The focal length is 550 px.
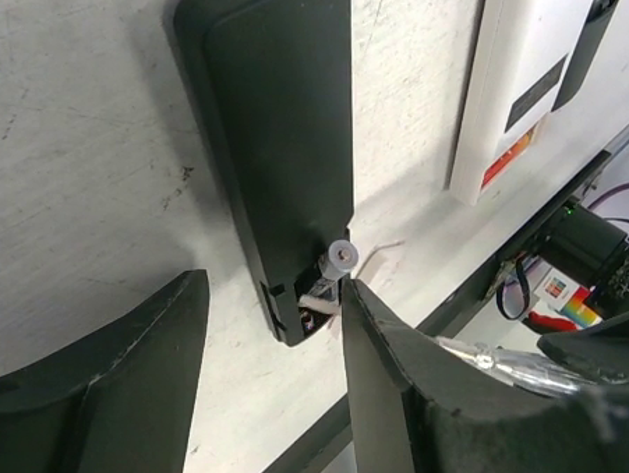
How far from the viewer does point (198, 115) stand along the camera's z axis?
11.7cm

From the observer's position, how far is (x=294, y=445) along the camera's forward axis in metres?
0.358

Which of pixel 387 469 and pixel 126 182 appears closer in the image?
pixel 387 469

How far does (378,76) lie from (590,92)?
10.46 inches

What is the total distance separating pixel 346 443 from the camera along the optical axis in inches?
18.36

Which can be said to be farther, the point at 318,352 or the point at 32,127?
the point at 318,352

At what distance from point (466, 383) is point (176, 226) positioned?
3.22 inches

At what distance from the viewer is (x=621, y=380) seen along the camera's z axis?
0.654ft

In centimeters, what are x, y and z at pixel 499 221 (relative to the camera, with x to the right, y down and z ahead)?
(13.1, -1.1, 39.5)

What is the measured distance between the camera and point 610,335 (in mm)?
233

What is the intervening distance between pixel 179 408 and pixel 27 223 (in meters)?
0.050

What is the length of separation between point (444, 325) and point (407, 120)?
0.317 m

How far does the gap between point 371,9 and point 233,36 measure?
5.9 centimetres

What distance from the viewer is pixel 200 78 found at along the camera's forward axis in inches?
3.87

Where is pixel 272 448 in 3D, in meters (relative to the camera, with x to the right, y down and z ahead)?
(-0.025, 0.124, 0.324)

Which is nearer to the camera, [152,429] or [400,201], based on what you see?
[152,429]

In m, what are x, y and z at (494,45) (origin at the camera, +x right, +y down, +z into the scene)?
(0.060, -0.064, 0.183)

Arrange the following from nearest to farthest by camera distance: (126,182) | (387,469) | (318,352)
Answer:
(387,469) → (126,182) → (318,352)

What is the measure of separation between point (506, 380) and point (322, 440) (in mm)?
236

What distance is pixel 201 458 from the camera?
0.814 feet

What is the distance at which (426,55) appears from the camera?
0.174 meters

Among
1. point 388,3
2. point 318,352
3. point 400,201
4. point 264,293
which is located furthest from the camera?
point 318,352

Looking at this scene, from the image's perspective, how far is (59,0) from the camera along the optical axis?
0.081 meters
